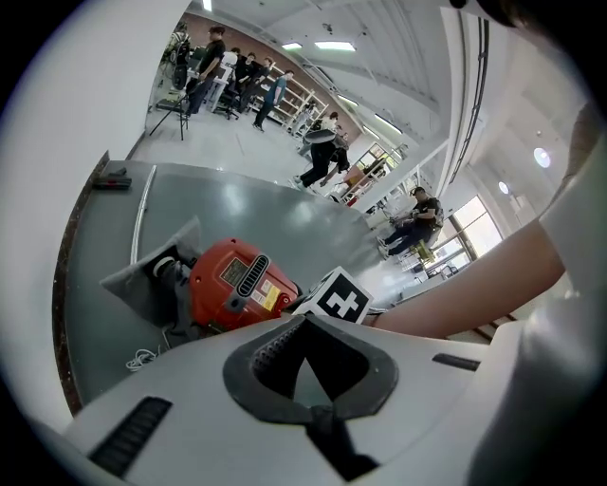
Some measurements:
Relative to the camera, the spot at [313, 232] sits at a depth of 1.4 m.
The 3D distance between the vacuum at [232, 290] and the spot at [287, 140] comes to 5.4 m.
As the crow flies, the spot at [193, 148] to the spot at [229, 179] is 1.1 m.
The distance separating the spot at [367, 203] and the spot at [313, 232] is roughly 2.2 m.
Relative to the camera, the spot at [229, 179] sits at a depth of 1.0 m.
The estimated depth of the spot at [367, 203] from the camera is 3.0 m.
